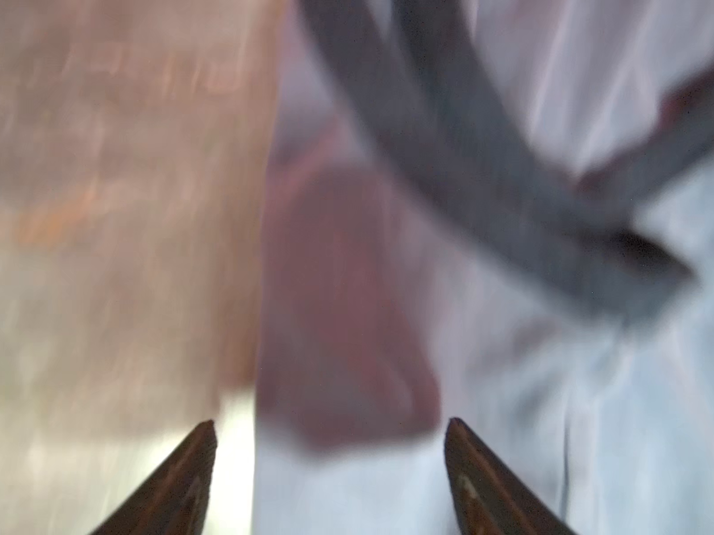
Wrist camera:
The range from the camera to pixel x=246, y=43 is 8.9 cm.
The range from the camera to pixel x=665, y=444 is 12.3 cm.
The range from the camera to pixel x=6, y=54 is 7.7 cm.
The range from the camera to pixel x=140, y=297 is 9.2 cm.
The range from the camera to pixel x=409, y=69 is 9.9 cm.
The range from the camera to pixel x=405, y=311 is 11.0 cm.
